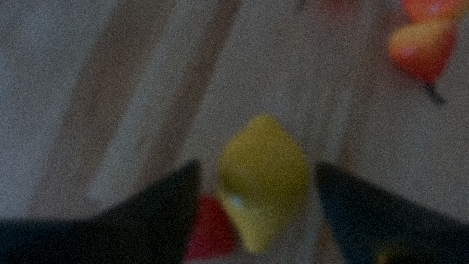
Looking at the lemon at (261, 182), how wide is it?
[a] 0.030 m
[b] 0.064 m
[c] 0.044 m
[c] 0.044 m
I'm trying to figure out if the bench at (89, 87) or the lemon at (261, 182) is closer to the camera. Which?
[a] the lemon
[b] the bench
[a] the lemon
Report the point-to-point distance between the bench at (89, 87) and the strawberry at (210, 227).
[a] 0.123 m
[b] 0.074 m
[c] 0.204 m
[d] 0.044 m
[a] 0.123 m
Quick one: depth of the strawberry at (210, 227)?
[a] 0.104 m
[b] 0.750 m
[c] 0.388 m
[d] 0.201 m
[a] 0.104 m
